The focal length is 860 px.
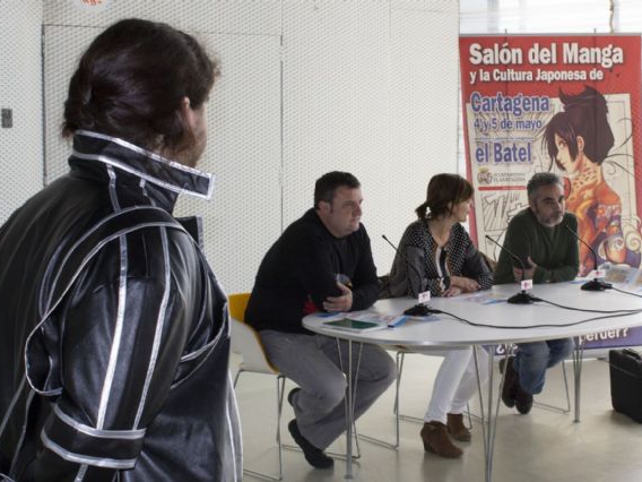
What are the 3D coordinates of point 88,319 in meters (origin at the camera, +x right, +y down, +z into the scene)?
(-0.25, 0.08, 0.92)

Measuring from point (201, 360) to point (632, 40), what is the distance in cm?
533

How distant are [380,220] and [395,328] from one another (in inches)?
112

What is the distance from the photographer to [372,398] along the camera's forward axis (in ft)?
13.1

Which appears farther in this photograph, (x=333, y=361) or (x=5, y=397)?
(x=333, y=361)

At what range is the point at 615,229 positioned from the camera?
18.7ft

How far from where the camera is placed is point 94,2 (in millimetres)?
5639

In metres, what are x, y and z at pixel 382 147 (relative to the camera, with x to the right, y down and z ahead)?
(0.45, -0.68, 6.28)

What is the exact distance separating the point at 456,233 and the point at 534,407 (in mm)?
1148

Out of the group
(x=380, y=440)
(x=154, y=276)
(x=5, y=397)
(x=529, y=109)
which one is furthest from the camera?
(x=529, y=109)

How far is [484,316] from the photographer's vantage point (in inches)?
150

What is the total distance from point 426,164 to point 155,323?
219 inches

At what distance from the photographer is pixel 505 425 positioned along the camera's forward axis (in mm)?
4577

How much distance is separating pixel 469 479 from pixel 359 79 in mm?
3289

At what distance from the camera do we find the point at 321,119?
6168mm

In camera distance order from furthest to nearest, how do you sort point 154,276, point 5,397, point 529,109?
point 529,109, point 5,397, point 154,276

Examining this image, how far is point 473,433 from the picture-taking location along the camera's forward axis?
4439 mm

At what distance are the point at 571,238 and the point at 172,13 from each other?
2.99m

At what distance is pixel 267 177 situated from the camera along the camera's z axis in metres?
6.09

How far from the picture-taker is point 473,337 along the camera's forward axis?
333cm

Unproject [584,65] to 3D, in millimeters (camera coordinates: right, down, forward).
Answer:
(1730, -1152, 5656)

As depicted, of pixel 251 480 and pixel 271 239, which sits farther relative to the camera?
pixel 271 239

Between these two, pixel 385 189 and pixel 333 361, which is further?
pixel 385 189
